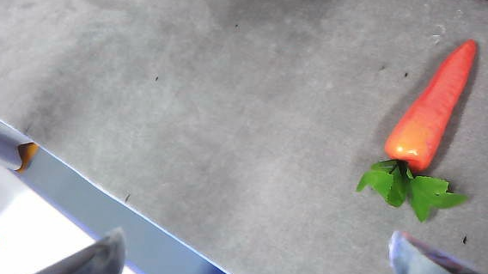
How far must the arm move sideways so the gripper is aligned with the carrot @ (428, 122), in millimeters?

141 right

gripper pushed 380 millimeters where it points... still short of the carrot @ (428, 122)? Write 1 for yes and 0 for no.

0

